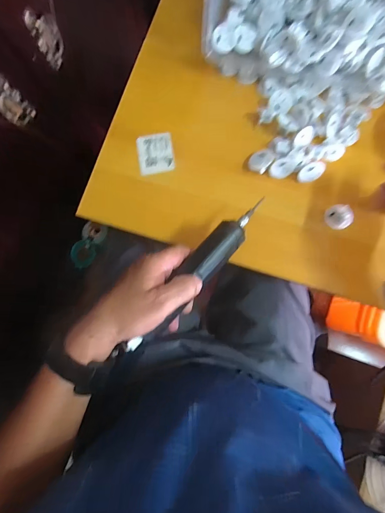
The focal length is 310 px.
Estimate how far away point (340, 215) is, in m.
0.40
